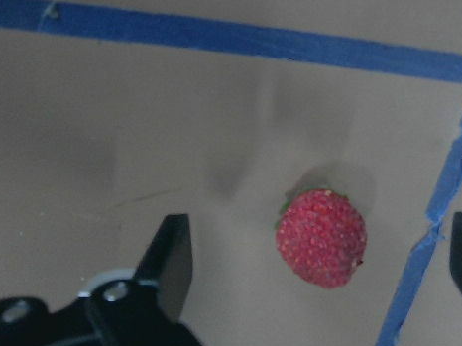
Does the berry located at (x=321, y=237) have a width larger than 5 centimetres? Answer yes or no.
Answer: no
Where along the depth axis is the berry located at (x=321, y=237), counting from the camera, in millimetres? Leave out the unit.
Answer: 148
